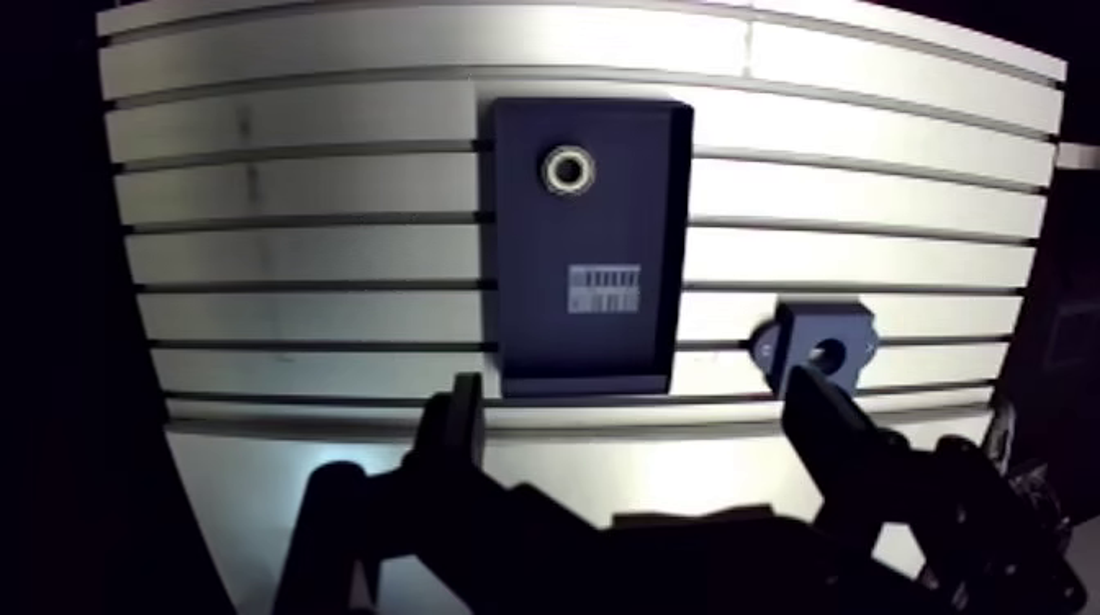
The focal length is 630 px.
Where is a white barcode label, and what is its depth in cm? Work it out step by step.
Position in the image: (604, 285)
Edges: (568, 289), (639, 289)
Span in the image = 639 - 568 = 71 px
True span: about 5.1 cm
Depth = focal length * true span / span in the image = 630 * 5.1 / 71 = 45.3 cm
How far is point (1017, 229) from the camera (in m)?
0.437
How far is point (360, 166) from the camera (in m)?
0.409
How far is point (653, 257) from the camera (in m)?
0.436
